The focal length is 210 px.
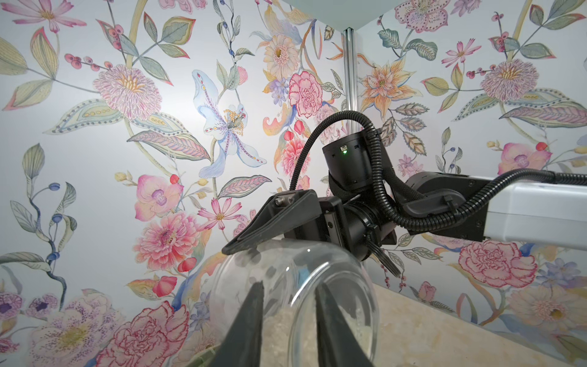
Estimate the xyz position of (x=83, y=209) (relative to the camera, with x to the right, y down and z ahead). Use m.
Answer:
(-0.358, 0.050, 0.354)

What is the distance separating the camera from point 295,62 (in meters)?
0.680

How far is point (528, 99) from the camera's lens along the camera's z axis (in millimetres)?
516

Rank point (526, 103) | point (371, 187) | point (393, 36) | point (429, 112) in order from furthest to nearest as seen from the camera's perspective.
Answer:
point (393, 36)
point (429, 112)
point (526, 103)
point (371, 187)

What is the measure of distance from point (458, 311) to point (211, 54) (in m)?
1.023

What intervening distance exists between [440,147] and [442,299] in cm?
47.9

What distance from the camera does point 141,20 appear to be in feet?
1.344

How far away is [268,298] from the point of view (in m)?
0.114

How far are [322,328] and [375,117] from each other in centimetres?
85.1

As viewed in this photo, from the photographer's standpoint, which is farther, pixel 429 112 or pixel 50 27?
pixel 429 112

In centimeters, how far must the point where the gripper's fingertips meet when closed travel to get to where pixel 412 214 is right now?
15.2

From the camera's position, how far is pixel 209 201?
19.52 inches

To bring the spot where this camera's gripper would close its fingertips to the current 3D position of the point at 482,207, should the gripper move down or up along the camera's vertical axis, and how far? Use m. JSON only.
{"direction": "up", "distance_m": 0.026}

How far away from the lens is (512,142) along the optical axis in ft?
1.783

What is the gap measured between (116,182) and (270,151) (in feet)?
1.184

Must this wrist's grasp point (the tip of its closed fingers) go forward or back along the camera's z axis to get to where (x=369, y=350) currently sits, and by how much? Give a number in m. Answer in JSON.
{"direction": "forward", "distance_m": 0.052}

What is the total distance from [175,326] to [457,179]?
56.6 centimetres

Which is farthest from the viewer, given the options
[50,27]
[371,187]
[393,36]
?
[393,36]

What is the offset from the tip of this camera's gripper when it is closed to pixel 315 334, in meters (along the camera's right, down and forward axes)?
(0.013, 0.026, 0.013)

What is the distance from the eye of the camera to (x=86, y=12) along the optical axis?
358mm

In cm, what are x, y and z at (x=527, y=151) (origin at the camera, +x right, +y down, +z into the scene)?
(60.5, -6.6, 52.4)

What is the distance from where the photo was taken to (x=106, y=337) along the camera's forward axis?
374 mm

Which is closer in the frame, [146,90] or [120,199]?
[120,199]

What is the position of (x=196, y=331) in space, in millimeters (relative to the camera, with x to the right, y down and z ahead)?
(-218, 330, 473)

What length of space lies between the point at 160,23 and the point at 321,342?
1.907 ft

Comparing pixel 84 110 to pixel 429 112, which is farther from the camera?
pixel 429 112

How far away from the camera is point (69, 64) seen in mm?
344
